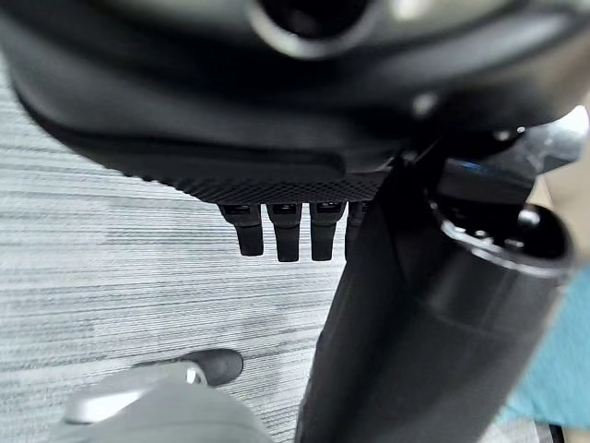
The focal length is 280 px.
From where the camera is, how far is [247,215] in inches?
5.76

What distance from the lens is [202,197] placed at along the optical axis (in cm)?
9.5

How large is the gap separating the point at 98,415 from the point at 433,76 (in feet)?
0.785

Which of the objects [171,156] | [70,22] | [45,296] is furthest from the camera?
[45,296]

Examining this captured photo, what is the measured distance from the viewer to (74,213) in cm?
52.8

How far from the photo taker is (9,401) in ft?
1.439

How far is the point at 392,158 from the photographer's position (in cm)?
6.2

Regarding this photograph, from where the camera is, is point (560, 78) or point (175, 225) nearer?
point (560, 78)

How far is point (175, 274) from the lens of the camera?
56.1 cm

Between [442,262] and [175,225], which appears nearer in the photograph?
[442,262]

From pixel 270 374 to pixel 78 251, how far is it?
439 mm

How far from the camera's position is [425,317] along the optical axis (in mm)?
53

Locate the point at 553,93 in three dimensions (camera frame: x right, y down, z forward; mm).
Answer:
(43, -24, 49)

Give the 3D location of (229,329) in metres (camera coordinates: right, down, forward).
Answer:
(-0.162, 0.199, 0.572)

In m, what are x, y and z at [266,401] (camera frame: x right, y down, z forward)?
(-0.085, 0.345, 0.573)

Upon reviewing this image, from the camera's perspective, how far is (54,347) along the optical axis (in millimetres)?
477

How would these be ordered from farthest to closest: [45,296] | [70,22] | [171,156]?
1. [45,296]
2. [171,156]
3. [70,22]

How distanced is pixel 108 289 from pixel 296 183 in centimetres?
58.6

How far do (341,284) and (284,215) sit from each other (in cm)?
7.0

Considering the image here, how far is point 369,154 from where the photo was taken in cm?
6.1

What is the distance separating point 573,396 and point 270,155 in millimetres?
918

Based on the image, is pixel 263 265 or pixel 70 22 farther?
pixel 263 265

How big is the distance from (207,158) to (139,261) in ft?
1.890
